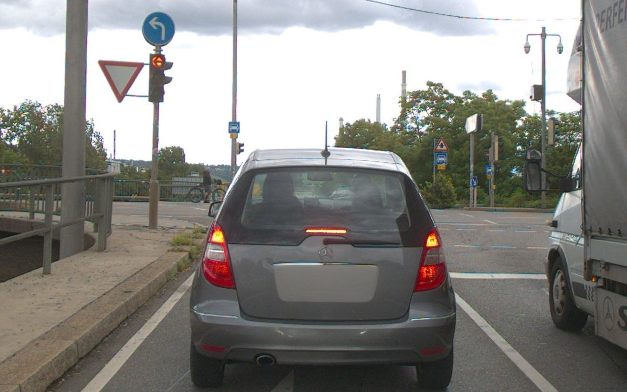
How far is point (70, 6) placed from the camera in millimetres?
11485

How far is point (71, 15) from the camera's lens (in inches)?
453

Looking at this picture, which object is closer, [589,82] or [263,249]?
[263,249]

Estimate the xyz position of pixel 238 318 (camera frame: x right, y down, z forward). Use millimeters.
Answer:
(-459, 715, 5076)

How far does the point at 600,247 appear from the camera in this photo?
6162 millimetres

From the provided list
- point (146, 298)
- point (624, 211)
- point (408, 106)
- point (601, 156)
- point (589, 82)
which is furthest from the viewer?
point (408, 106)

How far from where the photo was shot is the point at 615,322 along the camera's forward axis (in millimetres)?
6086

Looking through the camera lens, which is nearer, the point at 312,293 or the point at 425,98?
the point at 312,293

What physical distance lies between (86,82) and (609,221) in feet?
26.4

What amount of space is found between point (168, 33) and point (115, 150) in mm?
26556

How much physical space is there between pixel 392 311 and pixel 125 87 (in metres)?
11.0

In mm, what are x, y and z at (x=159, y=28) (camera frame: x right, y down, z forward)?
(-2875, -2974, 15200)

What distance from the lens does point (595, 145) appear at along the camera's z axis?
20.1 ft

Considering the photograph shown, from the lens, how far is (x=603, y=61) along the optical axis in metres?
5.95

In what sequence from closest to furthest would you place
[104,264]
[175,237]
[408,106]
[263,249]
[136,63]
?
1. [263,249]
2. [104,264]
3. [175,237]
4. [136,63]
5. [408,106]

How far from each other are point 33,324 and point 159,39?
31.2ft

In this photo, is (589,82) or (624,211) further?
(589,82)

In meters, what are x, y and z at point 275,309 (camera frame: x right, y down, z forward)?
(-0.23, 0.66, 5.09)

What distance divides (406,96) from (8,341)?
72145 millimetres

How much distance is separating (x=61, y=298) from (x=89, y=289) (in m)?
0.58

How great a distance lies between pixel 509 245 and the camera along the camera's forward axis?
15691 millimetres

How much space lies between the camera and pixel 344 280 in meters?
5.09

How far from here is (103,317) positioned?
6.81 meters
